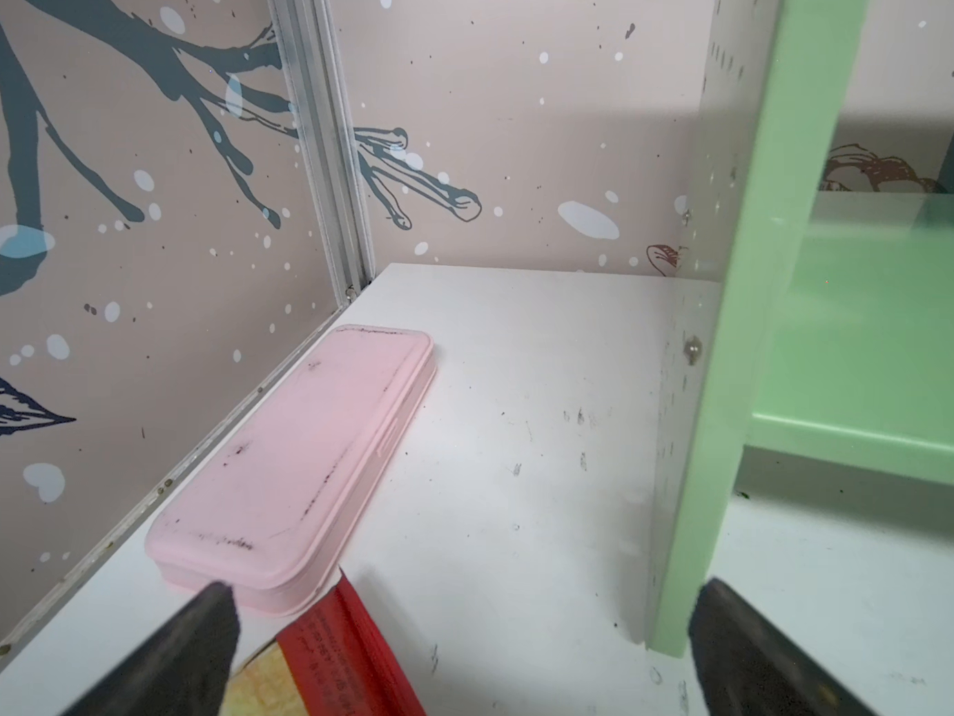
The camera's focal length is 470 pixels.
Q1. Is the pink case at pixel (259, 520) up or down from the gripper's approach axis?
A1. Down

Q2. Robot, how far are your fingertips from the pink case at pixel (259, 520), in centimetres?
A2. Around 16.6 centimetres

